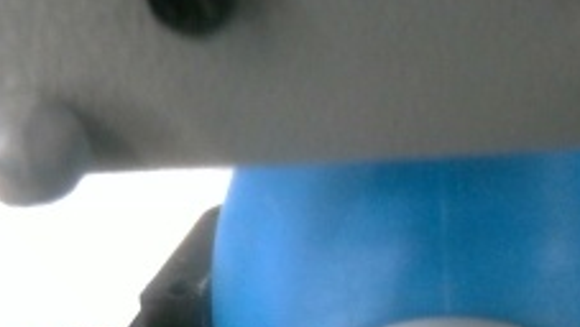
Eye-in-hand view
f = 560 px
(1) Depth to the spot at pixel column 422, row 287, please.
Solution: 6.2 cm
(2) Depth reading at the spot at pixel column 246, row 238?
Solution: 7.3 cm
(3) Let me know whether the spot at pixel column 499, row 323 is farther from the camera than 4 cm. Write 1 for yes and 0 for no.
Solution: 1
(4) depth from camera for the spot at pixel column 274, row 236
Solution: 7.0 cm
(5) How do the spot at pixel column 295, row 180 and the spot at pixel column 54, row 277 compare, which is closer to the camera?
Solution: the spot at pixel column 295, row 180
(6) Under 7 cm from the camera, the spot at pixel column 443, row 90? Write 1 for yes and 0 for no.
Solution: 1
